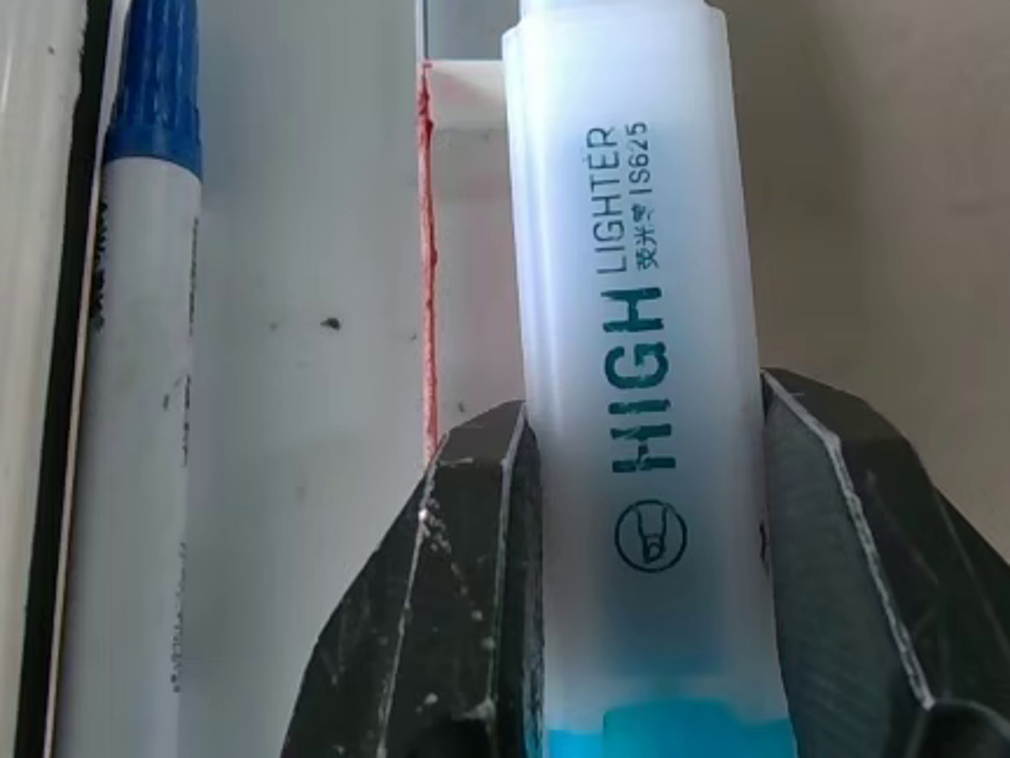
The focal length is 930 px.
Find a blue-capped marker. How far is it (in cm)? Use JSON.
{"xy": [132, 469], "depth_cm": 10.7}
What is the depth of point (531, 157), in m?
0.106
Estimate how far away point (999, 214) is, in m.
0.144
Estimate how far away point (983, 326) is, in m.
0.136
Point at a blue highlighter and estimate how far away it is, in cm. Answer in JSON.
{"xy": [620, 284], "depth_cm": 9.8}
